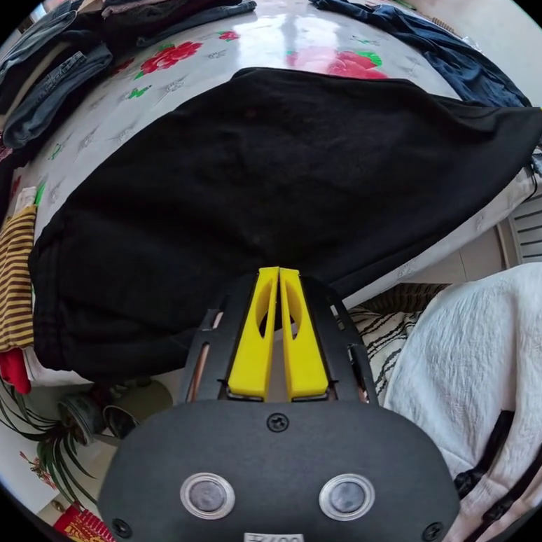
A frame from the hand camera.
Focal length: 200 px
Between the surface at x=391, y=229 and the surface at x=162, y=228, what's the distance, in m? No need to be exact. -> Around 0.29 m, point to point.
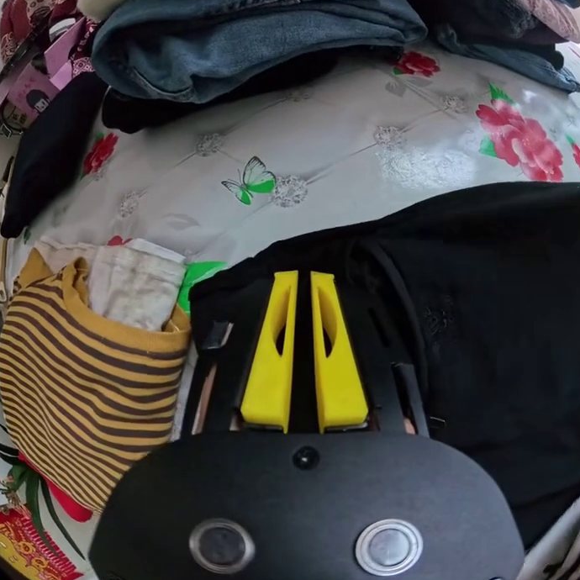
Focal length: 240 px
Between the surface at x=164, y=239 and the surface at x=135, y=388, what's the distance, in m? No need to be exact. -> Around 0.15 m, point to point.
